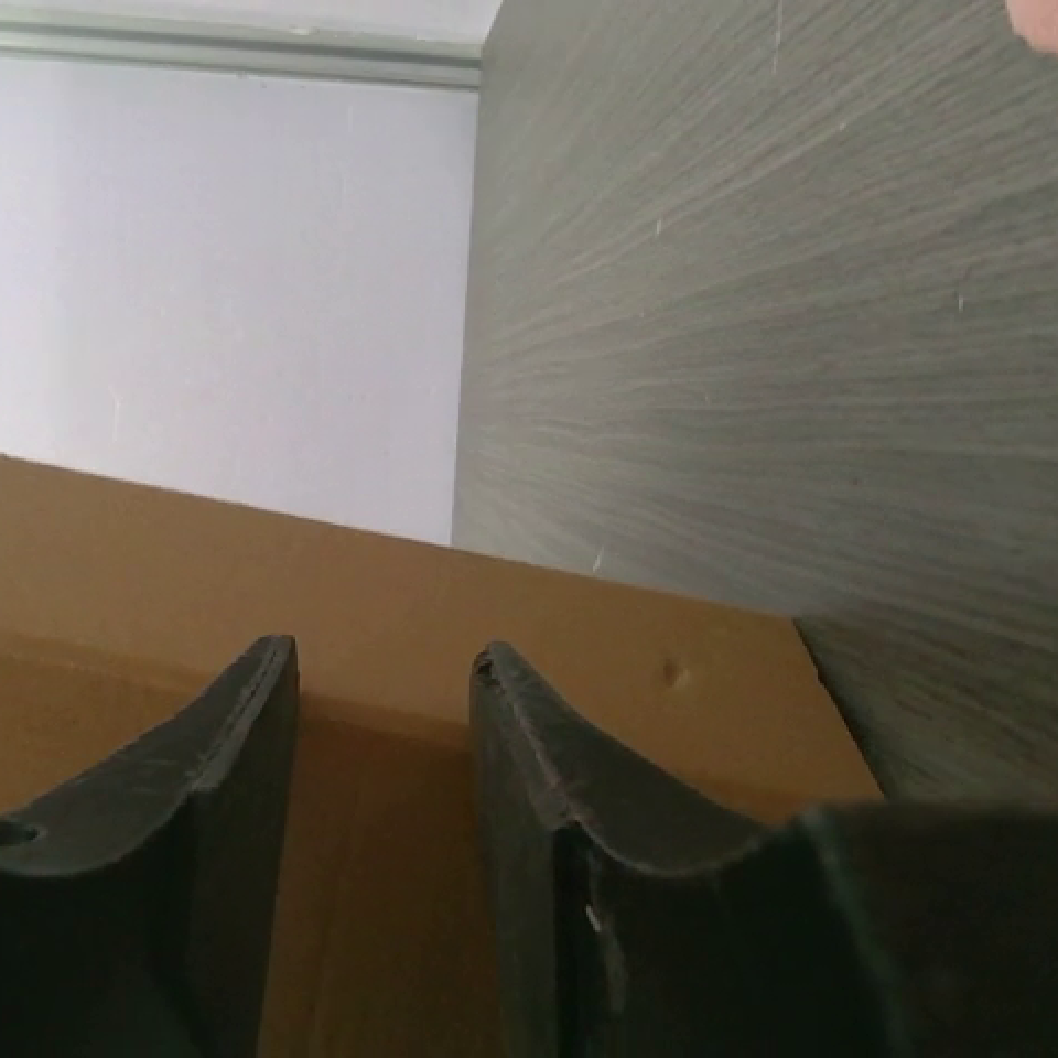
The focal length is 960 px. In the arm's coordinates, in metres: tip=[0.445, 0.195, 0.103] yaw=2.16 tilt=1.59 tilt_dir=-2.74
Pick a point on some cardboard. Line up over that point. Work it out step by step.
Cardboard: pixel (27, 618)
Going straight down, the gripper lands at: (928, 704)
Offset right in the picture ≈ -0.009 m
Offset up in the picture ≈ 0.011 m
Picture right, in the arm's axes = (cos(yaw), sin(yaw)) = (cos(2.16), sin(2.16)) = (-0.556, 0.831)
Picture up, in the arm's axes = (-sin(yaw), cos(yaw)) = (-0.831, -0.556)
Move = offset right × picture right + offset up × picture up = -0.009 × (-0.556, 0.831) + 0.011 × (-0.831, -0.556) = (-0.004, -0.014) m
New position = tip + move = (0.445, 0.195) + (-0.004, -0.014) = (0.441, 0.181) m
Length of the move = √((-0.004)² + (-0.014)²) = 0.015 m
Lined up to begin with (within 0.02 m)? 0.015 < 0.02, so yes
